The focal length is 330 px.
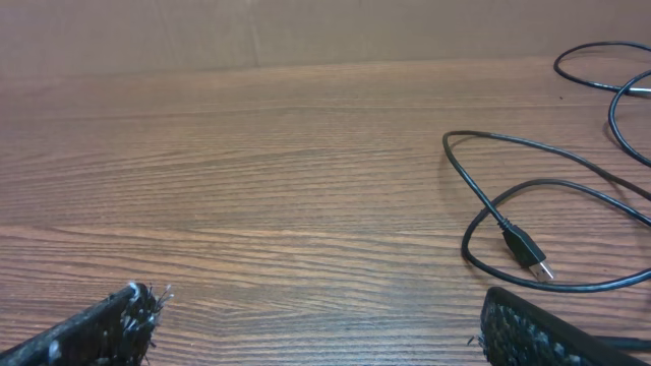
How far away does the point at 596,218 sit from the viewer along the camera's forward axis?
10.48 inches

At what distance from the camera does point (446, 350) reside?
0.20 m

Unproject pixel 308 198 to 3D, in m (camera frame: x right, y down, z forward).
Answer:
(-0.013, 0.016, 0.312)

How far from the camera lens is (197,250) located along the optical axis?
27.6 cm

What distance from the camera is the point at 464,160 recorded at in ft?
1.11

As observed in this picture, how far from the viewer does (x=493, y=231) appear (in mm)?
265

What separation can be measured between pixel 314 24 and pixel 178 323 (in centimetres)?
47.3

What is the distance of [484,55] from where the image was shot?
0.54 metres

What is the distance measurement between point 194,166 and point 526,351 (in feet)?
1.16

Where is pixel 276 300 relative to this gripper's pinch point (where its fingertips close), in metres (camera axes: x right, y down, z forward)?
(-0.033, 0.050, 0.140)

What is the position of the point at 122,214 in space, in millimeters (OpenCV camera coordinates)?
(-194, 32, 318)

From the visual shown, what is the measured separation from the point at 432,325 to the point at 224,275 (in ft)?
0.51

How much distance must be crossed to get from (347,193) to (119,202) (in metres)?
0.23

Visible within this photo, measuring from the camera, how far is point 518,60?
1.694 feet

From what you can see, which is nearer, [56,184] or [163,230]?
[163,230]

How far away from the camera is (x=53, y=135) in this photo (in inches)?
17.70

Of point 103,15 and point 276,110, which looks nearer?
point 276,110

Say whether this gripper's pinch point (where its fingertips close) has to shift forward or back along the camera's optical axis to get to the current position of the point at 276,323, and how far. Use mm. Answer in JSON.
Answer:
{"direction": "forward", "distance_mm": 127}

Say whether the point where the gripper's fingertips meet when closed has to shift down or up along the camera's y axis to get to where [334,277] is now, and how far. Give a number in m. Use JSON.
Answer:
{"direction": "down", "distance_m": 0.036}

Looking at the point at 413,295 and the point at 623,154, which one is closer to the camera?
the point at 413,295

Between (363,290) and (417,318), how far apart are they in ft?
0.13

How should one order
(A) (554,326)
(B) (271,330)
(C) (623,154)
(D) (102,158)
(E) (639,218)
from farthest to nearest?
(D) (102,158) → (C) (623,154) → (E) (639,218) → (B) (271,330) → (A) (554,326)

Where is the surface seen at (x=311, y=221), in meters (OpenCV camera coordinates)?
(-0.009, 0.035, 0.290)

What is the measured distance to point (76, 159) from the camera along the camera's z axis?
1.311 ft

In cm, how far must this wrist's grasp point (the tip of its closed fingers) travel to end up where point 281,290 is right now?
15.5

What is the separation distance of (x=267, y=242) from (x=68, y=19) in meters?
0.58

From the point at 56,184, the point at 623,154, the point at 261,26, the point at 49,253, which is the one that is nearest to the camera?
the point at 49,253
